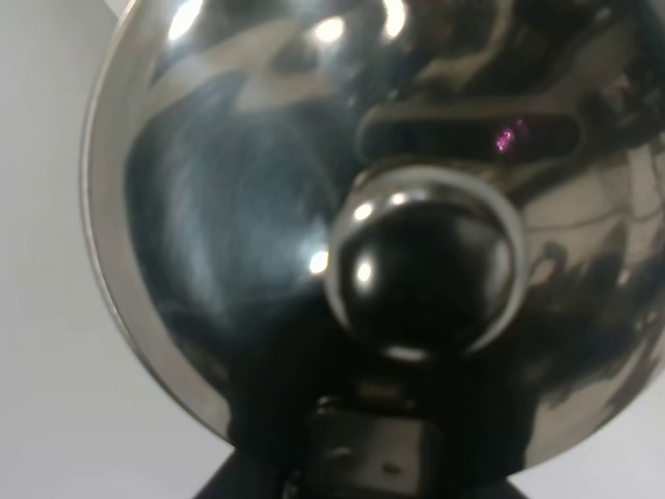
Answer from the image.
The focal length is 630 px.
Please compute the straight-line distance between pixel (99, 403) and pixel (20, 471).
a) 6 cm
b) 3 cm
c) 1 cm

a)

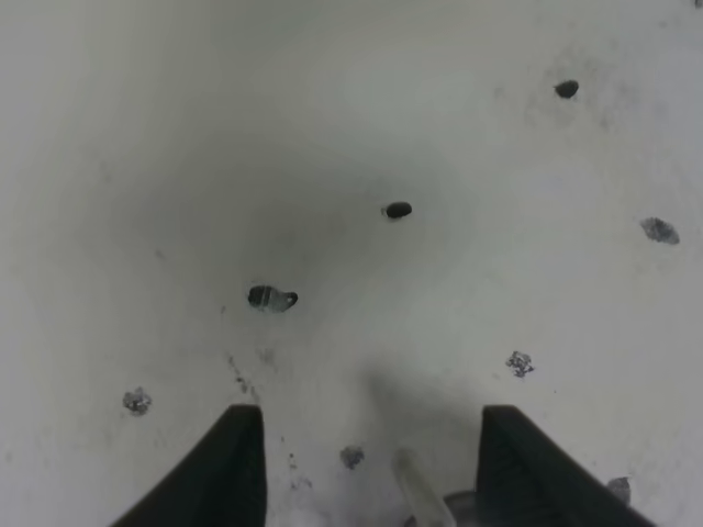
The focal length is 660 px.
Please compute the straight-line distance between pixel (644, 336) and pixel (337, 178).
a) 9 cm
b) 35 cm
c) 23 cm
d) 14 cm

d)

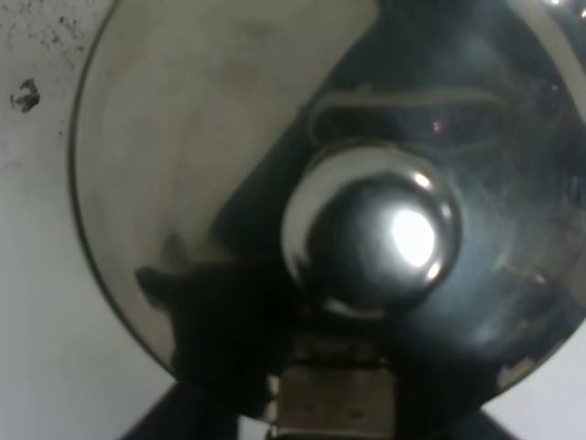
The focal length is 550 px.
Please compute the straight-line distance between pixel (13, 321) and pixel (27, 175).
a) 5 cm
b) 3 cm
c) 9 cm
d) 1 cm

a)

